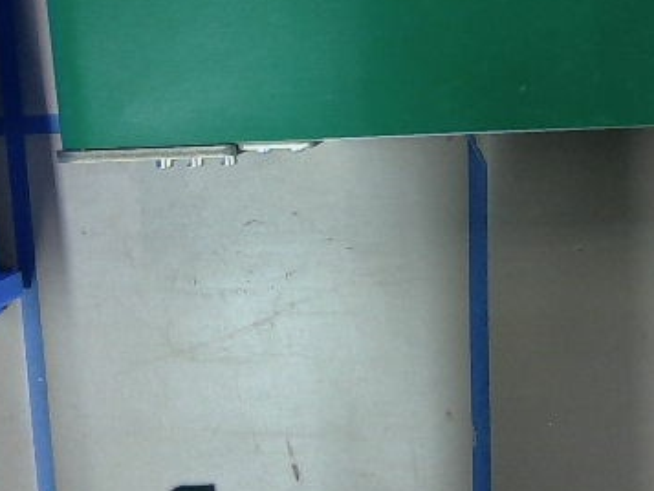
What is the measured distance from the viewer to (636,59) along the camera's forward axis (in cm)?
34.8

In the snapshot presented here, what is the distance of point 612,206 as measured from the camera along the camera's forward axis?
0.430 m

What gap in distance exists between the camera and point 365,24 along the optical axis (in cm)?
36.0

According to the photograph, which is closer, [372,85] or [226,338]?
[372,85]

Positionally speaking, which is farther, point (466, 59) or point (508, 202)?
point (508, 202)

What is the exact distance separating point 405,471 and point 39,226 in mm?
237

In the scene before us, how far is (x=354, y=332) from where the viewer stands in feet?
1.510

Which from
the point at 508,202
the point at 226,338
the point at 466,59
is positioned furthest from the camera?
the point at 226,338

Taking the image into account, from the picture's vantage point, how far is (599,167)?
0.426m

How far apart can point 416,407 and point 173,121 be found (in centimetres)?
20.3

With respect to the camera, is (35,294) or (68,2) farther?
(35,294)

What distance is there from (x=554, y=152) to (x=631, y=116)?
3.05 inches

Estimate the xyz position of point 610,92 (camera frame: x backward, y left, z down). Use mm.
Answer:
(-351, -121, -65)

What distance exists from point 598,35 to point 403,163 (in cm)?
12.6

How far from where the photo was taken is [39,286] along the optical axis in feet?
1.558

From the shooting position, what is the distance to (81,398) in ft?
1.594

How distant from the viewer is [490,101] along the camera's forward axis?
0.359 m

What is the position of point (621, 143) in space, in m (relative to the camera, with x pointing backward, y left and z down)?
(-0.422, -0.151, -0.052)

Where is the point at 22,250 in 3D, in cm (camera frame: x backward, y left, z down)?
(-47.1, 16.0, 0.2)

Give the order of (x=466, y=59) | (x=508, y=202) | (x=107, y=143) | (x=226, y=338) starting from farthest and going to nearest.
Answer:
(x=226, y=338) > (x=508, y=202) > (x=107, y=143) > (x=466, y=59)

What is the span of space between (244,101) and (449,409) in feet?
0.670

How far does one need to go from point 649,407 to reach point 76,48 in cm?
33.9

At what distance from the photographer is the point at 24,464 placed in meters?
0.498
